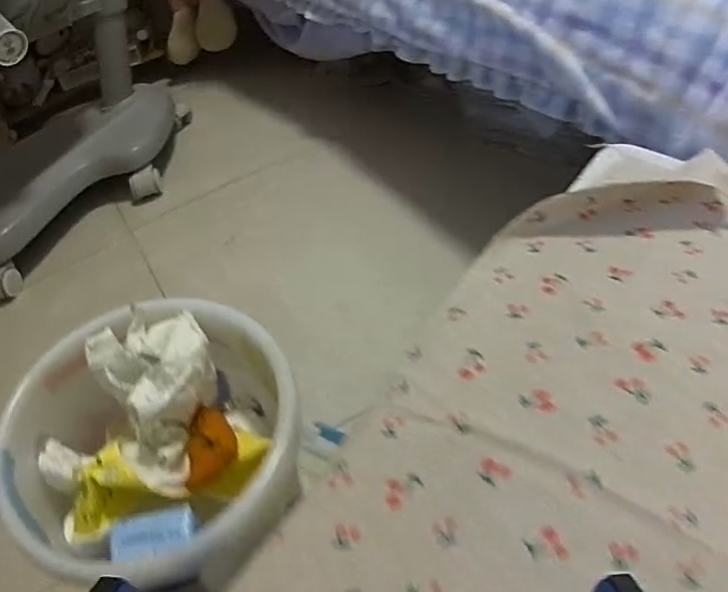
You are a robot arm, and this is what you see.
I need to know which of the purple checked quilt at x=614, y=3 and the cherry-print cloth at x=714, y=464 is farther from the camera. The purple checked quilt.
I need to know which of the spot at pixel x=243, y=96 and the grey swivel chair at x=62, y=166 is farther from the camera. The spot at pixel x=243, y=96.
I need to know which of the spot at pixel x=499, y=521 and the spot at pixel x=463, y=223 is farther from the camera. The spot at pixel x=463, y=223.
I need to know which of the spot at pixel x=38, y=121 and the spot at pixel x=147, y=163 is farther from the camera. The spot at pixel x=38, y=121.
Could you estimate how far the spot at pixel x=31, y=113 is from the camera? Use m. 1.427 metres.
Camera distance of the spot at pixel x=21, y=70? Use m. 1.425 metres.
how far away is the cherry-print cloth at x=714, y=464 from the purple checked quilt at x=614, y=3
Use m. 0.493 metres.
